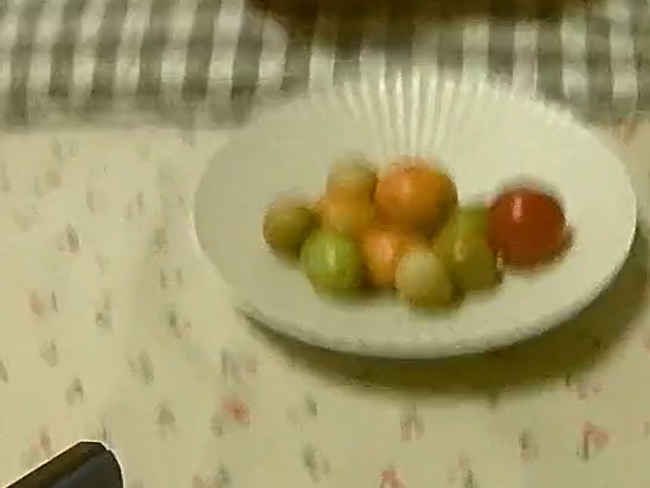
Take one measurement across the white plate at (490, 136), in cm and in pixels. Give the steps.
True span ≈ 21.3 cm
Edge pixels: (192, 214), (636, 214)
Span in the image = 636 − 192 = 444 px
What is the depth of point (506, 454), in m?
0.354
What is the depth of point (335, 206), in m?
0.425
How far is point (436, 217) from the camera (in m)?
0.432
